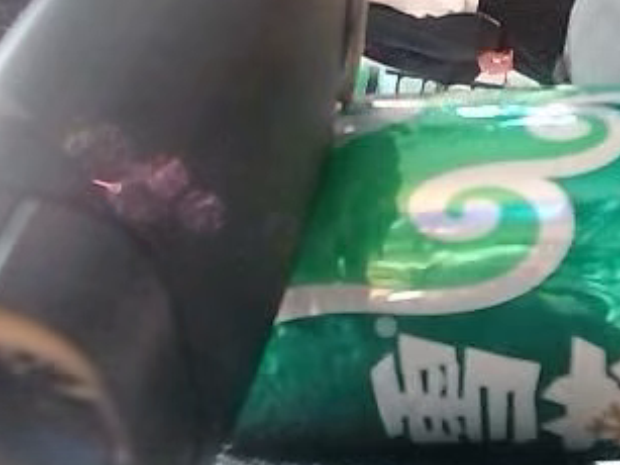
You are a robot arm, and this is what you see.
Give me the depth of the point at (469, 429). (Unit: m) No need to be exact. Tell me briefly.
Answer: Estimated at 0.07 m.
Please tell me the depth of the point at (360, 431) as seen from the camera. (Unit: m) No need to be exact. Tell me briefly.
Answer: Approximately 0.07 m.
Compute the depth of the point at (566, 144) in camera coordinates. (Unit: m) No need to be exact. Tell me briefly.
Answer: 0.07 m, roughly.
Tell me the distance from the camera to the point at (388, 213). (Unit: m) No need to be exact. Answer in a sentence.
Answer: I'd estimate 0.07 m.
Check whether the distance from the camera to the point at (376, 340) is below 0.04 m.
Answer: nope
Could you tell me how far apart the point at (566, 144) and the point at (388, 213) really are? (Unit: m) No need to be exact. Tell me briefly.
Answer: Estimated: 0.02 m.
